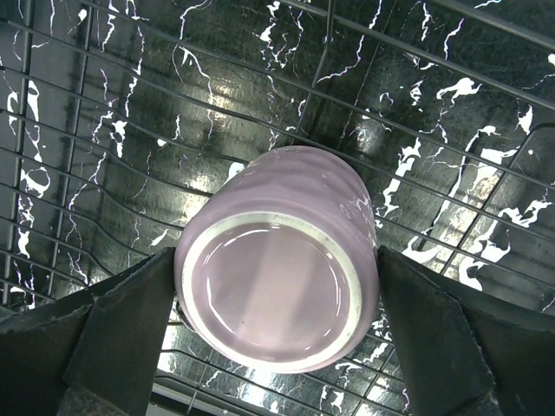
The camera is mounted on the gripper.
[request] Is the mauve cup inside 0.037m of the manipulator's finger tips? True or false?
[reply] true
